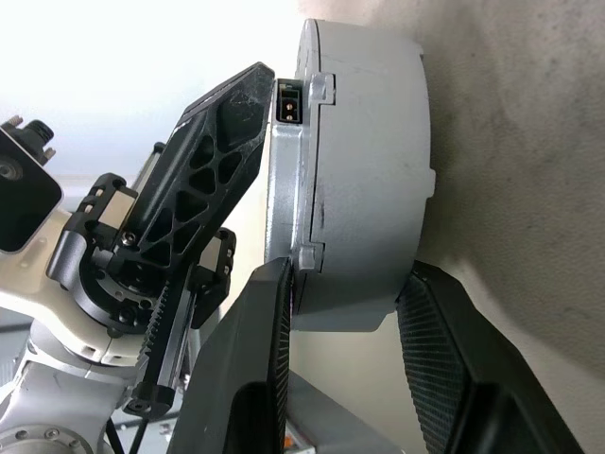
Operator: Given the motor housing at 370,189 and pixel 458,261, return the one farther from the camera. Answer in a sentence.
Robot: Of the two, the motor housing at 370,189 and pixel 458,261, the farther is pixel 458,261.
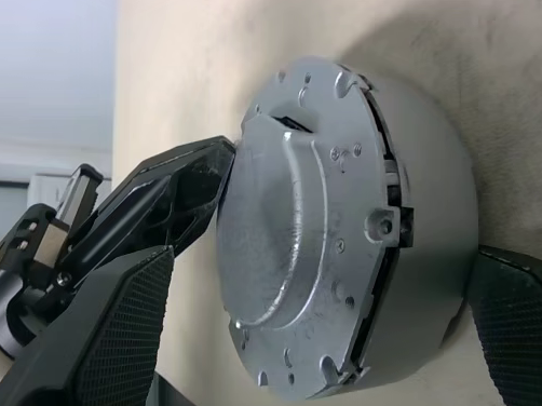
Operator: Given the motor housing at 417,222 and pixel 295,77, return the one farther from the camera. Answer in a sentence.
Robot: Of the two, the motor housing at 417,222 and pixel 295,77, the farther is pixel 295,77.
